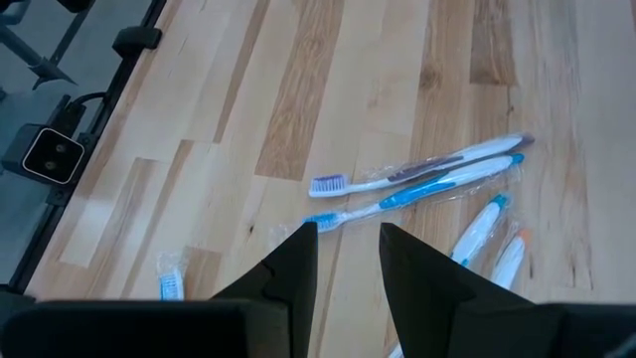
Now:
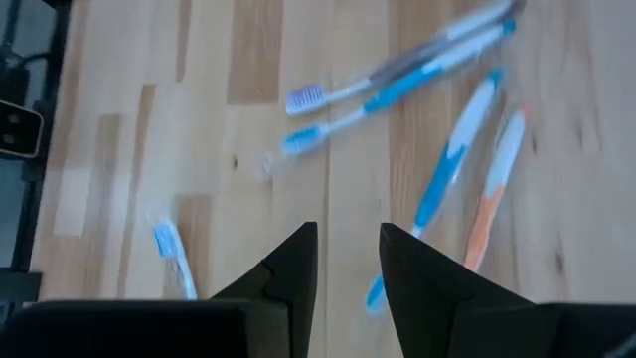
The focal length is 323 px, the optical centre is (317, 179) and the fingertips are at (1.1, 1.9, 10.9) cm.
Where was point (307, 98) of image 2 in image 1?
[330, 184]
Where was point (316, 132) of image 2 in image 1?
[333, 218]
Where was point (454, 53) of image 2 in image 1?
[467, 172]
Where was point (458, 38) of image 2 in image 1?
[472, 160]
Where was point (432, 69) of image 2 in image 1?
[446, 182]
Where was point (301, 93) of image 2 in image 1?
[325, 179]
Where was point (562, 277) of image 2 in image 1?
out of view
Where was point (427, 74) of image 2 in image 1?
[441, 185]
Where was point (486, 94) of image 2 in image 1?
[491, 216]
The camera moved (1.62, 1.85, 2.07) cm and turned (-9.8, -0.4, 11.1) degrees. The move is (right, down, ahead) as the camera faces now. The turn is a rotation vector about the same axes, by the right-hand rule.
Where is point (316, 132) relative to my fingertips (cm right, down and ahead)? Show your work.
In image 1: (333, 218)
Lens distortion: small
Corrected for the turn = (333, 218) rotated by (9.8, 0.4, -11.1) degrees = (337, 159)
Disparity in y = 159 - 132 = 27 px
Pixels from centre = 159 - 179 = -20 px
Depth = (focal length * move down - pixels from centre * move ahead) / disparity = (323 * 1.85 - (-20) * 2.07) / 27 = (597.55 - (-41.4)) / 27 = 638.95 / 27 = 23.7 cm
Right of the camera = (x - centre x) * depth / focal length = (316 - 317) * 23.7 / 323 = -0.1 cm
Down from the camera = (y - centre y) * depth / focal length = (132 - 179) * 23.7 / 323 = -3.4 cm
Offset = (right, down, depth) - fingertips = (-0.1, -3.4, 23.7) - (1.1, 1.9, 10.9) = (-1.2, -5.3, 12.8) cm
Would closing now pinch that exact spot? no
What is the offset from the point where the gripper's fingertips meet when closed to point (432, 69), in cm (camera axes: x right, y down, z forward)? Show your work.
In image 1: (446, 182)
Lens distortion: small
Corrected for the turn = (446, 182) rotated by (9.8, 0.4, -11.1) degrees = (444, 101)
Disparity in y = 101 - 69 = 32 px
Pixels from centre = 101 - 179 = -78 px
Depth = (focal length * move down - pixels from centre * move ahead) / disparity = (323 * 1.85 - (-78) * 2.07) / 32 = (597.55 - (-161.46)) / 32 = 759.01 / 32 = 23.7 cm
Right of the camera = (x - centre x) * depth / focal length = (432 - 317) * 23.7 / 323 = 8.4 cm
Down from the camera = (y - centre y) * depth / focal length = (69 - 179) * 23.7 / 323 = -8.1 cm
Offset = (right, down, depth) - fingertips = (8.4, -8.1, 23.7) - (1.1, 1.9, 10.9) = (7.3, -10.0, 12.8) cm
Would closing now pinch that exact spot? no
